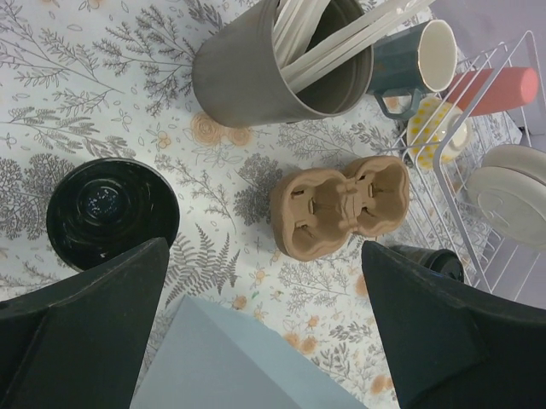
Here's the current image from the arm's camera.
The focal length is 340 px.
Input: Given 50 centimetres, is point x=512, y=124 nearer the camera than that? True or false?
Output: false
Input: Given 35 centimetres, is point x=537, y=127 nearer the camera than that? True or false?
Output: false
Input: Given 18 centimetres, is point x=440, y=354 nearer the camera than that? True or false?
Output: true
